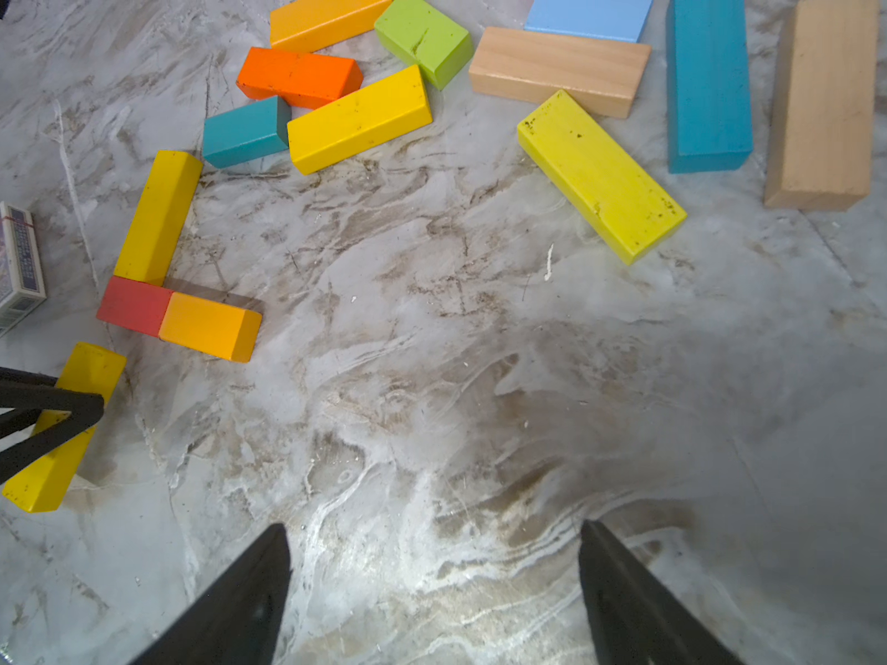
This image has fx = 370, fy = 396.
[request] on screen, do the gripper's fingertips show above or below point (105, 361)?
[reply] Below
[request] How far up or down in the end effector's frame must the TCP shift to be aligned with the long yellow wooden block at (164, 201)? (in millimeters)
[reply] Up 47 millimeters
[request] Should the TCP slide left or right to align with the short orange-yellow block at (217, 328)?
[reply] Left
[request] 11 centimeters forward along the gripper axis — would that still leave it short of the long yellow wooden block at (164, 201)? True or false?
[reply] True
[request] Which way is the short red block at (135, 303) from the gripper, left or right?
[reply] Left
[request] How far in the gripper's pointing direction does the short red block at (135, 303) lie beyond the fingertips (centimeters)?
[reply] 16.2 centimeters
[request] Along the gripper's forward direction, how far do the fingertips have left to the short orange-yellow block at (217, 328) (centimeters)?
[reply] 13.6 centimeters
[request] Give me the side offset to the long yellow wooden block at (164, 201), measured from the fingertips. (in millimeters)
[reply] Left 189 millimeters
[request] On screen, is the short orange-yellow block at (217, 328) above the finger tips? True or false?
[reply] True
